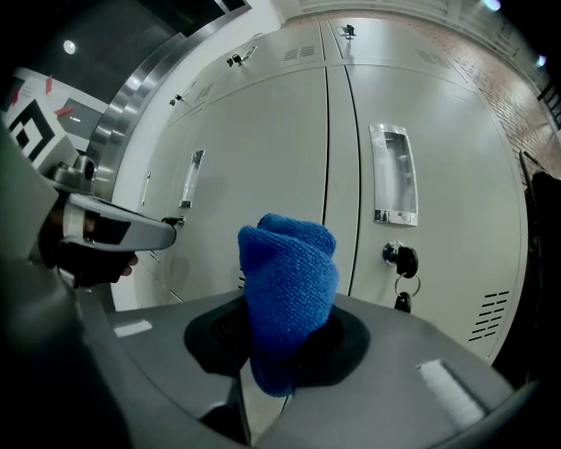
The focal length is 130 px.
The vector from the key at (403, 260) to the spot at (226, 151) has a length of 24.6 centimetres.
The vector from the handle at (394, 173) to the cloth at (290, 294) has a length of 13.6 centimetres.
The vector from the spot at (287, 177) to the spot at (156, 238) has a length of 14.6 centimetres.
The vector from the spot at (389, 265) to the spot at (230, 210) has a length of 18.0 centimetres.
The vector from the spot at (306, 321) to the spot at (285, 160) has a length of 14.7 centimetres.
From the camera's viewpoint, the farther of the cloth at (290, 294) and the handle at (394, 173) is the handle.
